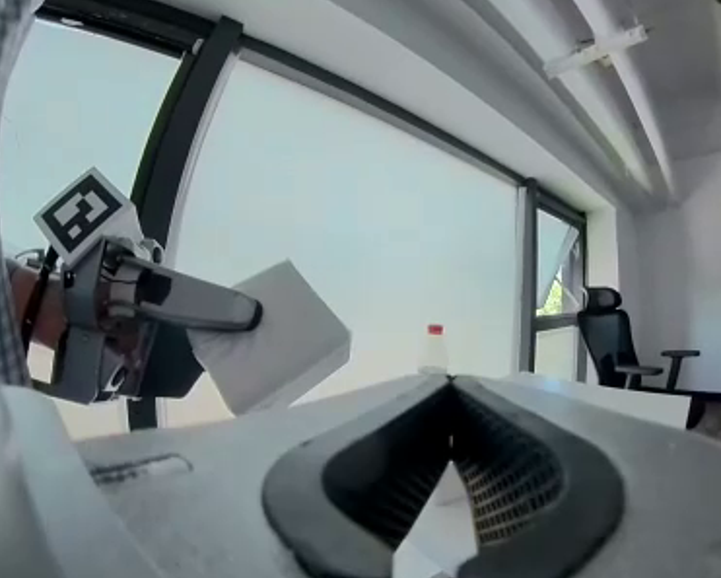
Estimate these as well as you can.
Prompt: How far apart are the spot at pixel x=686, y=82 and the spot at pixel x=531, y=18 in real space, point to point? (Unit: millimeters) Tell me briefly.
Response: From the spot at pixel x=686, y=82 to the spot at pixel x=531, y=18 it is 2676 mm.

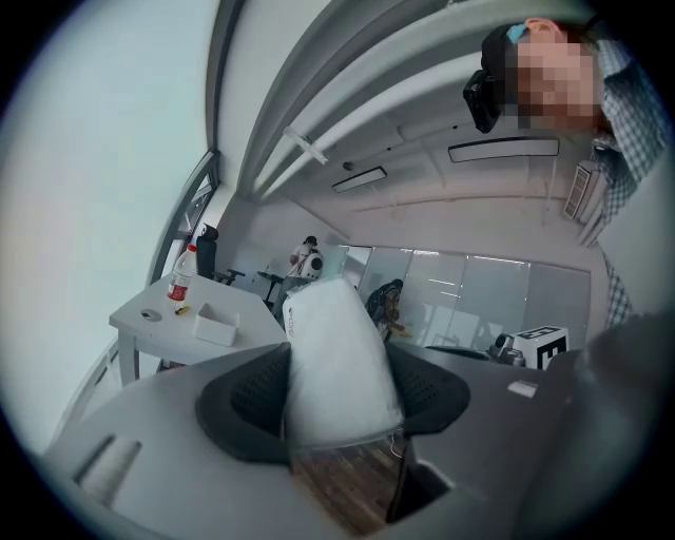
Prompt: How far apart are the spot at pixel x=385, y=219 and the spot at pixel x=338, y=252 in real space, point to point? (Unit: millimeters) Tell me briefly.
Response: From the spot at pixel x=385, y=219 to the spot at pixel x=338, y=252 it is 1538 mm.

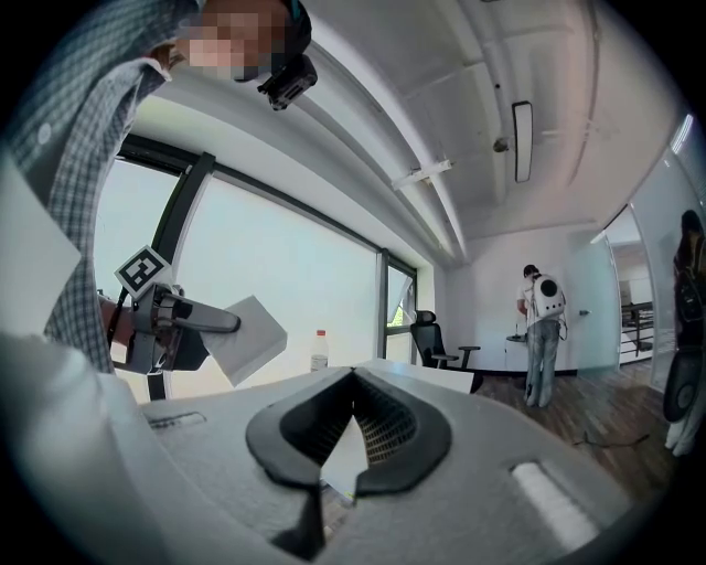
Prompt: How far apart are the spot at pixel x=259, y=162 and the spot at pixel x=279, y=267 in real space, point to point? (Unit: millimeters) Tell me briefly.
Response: From the spot at pixel x=259, y=162 to the spot at pixel x=279, y=267 it is 604 mm.

